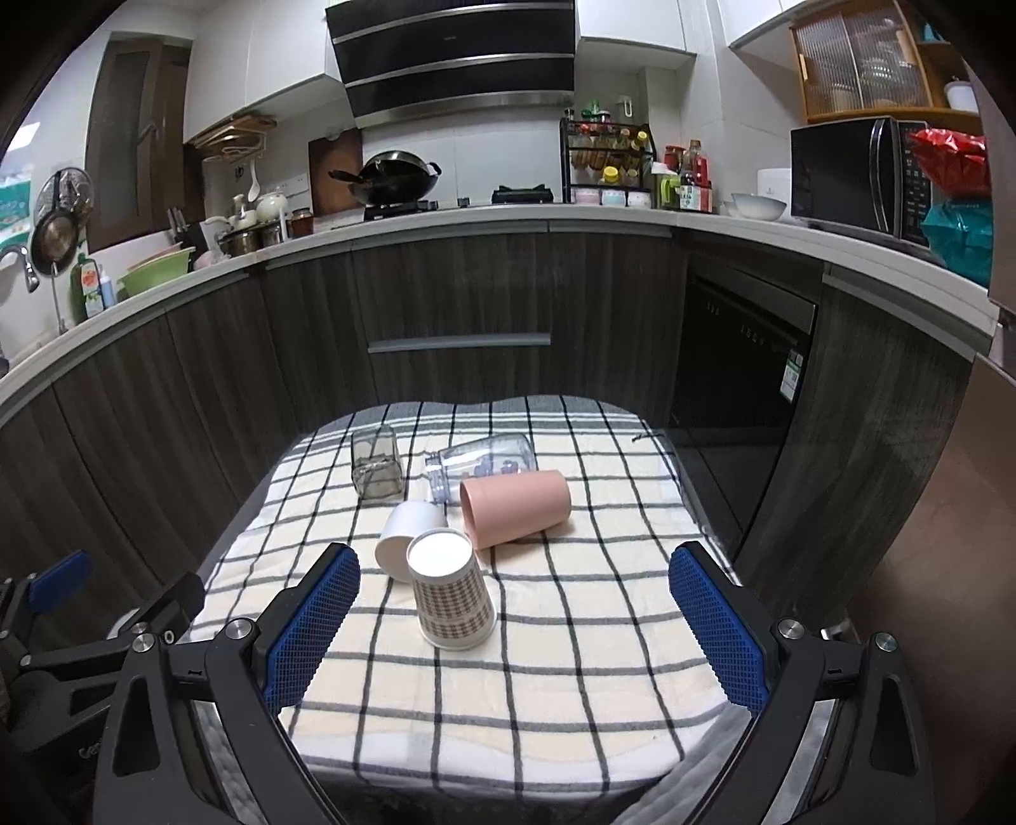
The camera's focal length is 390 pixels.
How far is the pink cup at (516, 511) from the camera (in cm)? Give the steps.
Real span ~ 6.4 cm
Endpoints: (512, 474), (520, 537)
Apparent span = sqrt((520 - 512)**2 + (537 - 474)**2) = 64 px
Depth = focal length * real span / apparent span = 390 * 6.4 / 64 = 39.0 cm
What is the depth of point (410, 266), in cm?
104.1
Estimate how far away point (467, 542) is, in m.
0.293
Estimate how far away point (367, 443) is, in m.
0.481
